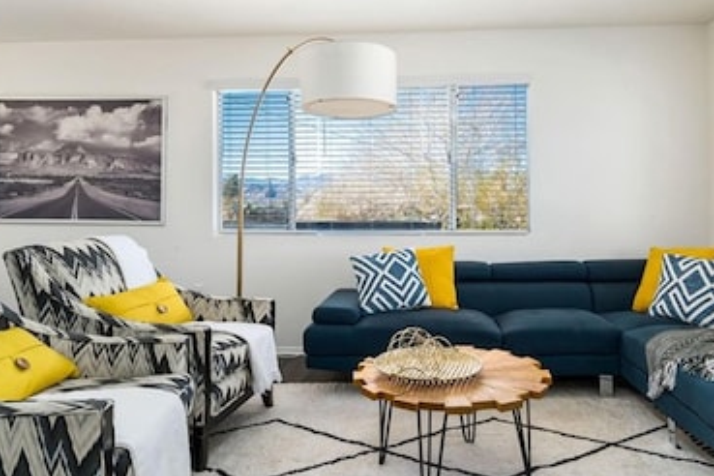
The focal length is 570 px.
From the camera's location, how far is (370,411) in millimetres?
3280

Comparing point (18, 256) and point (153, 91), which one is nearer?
point (18, 256)

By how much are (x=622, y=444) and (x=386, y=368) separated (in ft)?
4.18

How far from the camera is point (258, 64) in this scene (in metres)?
4.70

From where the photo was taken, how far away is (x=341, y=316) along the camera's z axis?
365 cm

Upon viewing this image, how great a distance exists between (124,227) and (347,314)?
91.4 inches

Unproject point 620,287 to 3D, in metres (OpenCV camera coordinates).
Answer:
(1.90, 0.35, 3.99)

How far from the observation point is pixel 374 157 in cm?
462

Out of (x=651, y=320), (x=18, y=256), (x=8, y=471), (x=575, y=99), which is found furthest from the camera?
(x=575, y=99)

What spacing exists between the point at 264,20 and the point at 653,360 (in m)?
3.46

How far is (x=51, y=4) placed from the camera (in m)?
4.06

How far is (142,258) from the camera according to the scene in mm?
3496

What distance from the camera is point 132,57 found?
486 cm

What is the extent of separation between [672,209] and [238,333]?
3.38 m

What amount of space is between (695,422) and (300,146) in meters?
3.39

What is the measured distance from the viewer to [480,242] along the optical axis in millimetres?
4520

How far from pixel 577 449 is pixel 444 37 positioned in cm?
317

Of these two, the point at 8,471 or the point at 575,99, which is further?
the point at 575,99

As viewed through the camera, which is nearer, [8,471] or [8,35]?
[8,471]

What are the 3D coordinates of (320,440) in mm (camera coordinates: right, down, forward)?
(-166, 987, 2893)

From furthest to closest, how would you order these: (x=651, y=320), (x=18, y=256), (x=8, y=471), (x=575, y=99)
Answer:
(x=575, y=99)
(x=651, y=320)
(x=18, y=256)
(x=8, y=471)

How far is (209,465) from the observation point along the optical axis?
2.66 meters

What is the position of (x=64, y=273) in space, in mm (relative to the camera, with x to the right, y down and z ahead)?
(-1343, 159, 2804)
